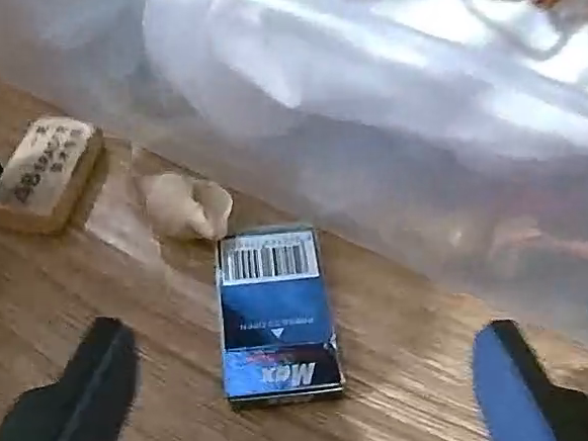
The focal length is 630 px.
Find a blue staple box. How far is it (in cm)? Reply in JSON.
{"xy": [279, 313], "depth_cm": 14.8}
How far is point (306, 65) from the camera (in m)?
0.129
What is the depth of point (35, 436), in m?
0.073
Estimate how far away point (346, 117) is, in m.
0.134
